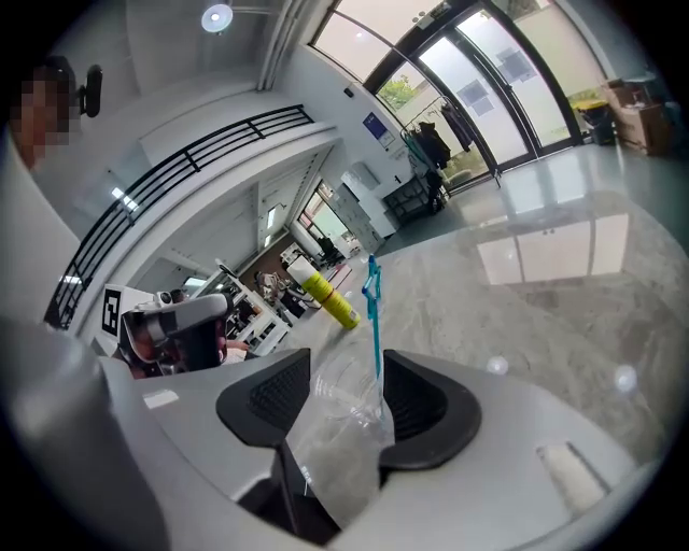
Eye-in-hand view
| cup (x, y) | column 339, row 420 |
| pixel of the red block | red block not found |
